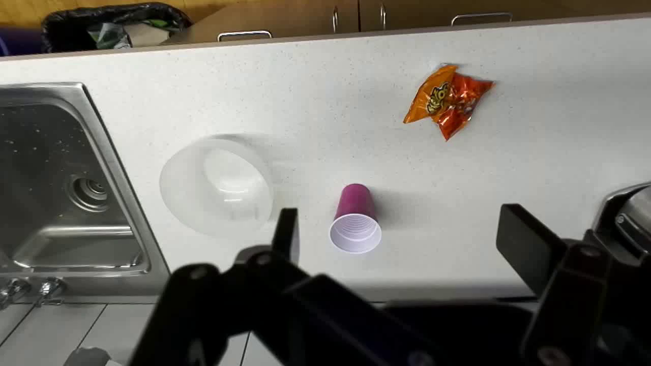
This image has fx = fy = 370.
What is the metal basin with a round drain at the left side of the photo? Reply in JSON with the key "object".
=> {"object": "sink"}
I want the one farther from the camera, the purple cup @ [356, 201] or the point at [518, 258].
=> the purple cup @ [356, 201]
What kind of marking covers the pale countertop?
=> Fine small speckles
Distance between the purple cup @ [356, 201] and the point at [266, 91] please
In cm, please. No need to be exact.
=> 25 centimeters
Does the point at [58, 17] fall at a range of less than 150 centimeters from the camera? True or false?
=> true
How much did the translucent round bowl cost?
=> Can't tell from the photo
